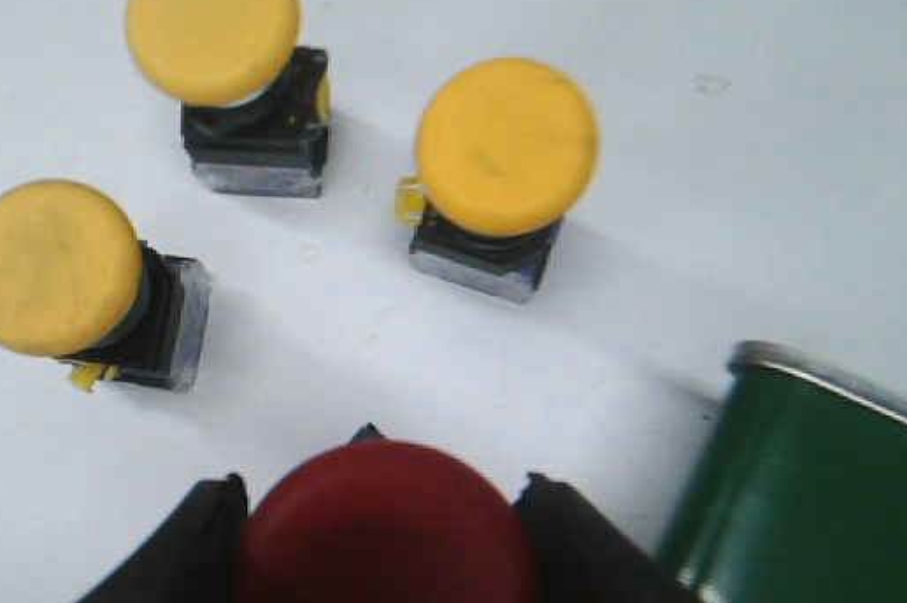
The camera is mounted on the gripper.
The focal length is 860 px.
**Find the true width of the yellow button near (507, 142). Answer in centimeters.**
3.8

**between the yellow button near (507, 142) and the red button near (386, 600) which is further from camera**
yellow button

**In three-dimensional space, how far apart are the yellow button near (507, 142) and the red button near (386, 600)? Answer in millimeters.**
107

